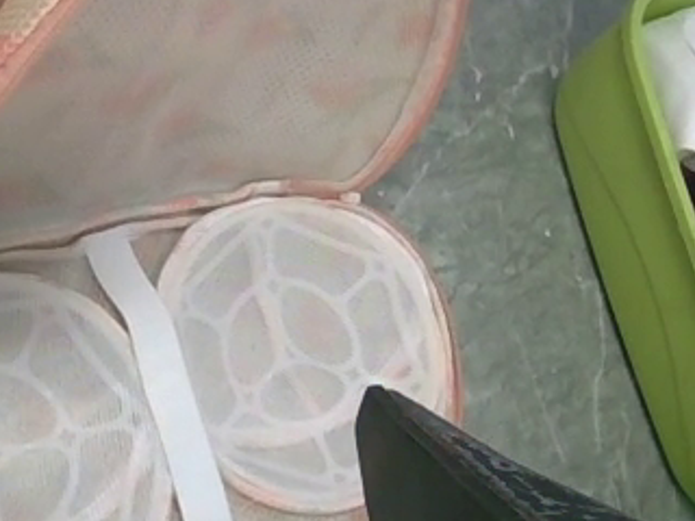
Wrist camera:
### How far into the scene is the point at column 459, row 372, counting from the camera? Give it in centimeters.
49.9 cm

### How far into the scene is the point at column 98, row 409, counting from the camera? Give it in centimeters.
38.0 cm

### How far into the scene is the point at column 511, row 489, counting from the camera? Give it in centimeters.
10.3 cm

